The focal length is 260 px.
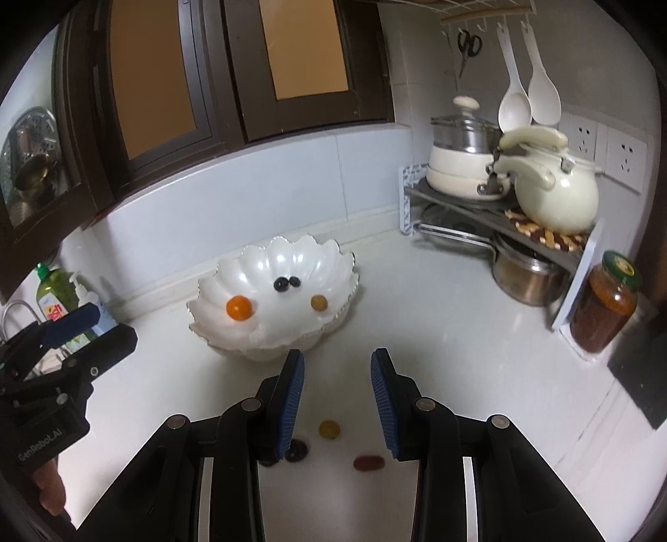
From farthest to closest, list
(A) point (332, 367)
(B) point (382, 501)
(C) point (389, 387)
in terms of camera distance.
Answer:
(A) point (332, 367)
(B) point (382, 501)
(C) point (389, 387)

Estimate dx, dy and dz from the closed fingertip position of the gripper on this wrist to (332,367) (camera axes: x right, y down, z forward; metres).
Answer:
(-0.008, 0.070, 0.198)

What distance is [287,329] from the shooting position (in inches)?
15.02

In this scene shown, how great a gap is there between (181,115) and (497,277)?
74.4cm

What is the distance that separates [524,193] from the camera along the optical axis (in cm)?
29.5

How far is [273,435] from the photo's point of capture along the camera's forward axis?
2.67 inches

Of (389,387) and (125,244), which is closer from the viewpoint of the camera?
(389,387)

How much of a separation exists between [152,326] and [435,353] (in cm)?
53.6

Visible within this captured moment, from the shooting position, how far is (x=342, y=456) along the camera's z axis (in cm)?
23.0

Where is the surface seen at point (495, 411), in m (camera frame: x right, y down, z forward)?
(0.185, 0.147, 0.234)

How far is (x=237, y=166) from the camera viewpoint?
0.413 m

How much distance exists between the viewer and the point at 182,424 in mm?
63

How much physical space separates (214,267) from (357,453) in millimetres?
444

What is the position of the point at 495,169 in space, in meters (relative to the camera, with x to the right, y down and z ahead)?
(0.244, -0.179, 0.311)

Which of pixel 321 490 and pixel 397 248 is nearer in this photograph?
pixel 321 490

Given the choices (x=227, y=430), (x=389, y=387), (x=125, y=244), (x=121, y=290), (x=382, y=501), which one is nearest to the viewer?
(x=227, y=430)

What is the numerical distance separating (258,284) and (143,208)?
0.286 metres

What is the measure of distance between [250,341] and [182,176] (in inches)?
13.05

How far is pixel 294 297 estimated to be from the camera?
1.439 ft

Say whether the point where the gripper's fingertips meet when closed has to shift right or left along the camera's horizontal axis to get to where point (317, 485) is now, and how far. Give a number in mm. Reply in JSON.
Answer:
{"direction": "left", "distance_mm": 22}

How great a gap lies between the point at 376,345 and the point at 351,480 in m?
0.186

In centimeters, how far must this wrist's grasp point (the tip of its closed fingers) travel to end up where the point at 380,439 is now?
17.7

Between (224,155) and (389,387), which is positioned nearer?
(389,387)

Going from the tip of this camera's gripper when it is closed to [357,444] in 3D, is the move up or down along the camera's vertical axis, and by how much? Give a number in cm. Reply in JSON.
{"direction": "down", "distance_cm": 13.4}

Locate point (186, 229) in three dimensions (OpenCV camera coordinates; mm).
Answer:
(-300, -113, 439)

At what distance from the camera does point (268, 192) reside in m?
0.465

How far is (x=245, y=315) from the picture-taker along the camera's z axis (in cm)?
40.0
